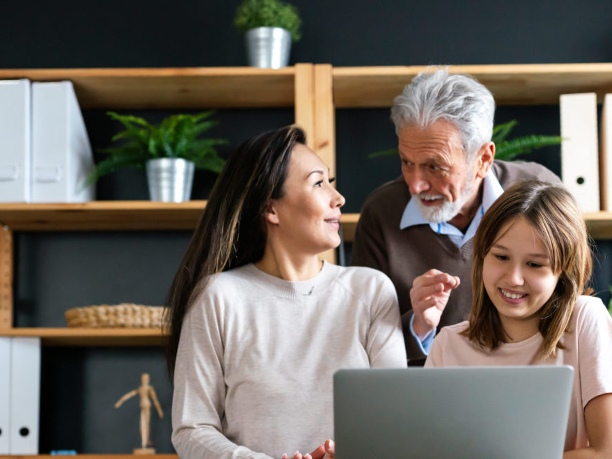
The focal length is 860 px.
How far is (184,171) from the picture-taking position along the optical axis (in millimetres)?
2866

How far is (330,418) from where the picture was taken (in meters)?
1.60

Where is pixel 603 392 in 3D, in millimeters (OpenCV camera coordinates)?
(460, 252, 1304)

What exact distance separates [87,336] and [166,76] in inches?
34.3

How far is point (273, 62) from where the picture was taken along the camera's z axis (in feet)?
9.34

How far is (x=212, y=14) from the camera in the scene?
322cm

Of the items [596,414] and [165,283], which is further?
[165,283]

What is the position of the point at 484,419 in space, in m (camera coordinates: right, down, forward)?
(0.22, 0.24, 1.06)

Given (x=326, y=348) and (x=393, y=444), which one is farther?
(x=326, y=348)

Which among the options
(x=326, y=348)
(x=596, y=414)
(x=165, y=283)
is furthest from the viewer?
(x=165, y=283)

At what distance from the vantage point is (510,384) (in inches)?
41.4

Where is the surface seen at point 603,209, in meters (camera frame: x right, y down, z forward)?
(0.95, -0.06, 2.71)

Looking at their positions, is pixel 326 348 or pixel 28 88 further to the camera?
pixel 28 88

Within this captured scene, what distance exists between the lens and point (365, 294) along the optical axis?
173 centimetres

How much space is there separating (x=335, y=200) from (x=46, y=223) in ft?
5.27

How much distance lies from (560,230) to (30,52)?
2.39 metres

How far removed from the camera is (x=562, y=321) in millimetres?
1409

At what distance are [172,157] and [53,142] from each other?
14.7 inches

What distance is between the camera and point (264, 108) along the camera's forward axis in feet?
10.4

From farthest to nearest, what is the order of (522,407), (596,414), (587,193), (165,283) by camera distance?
(165,283) > (587,193) > (596,414) > (522,407)

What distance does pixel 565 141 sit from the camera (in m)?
2.69

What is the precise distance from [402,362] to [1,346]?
164 cm

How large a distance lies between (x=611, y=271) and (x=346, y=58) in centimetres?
121
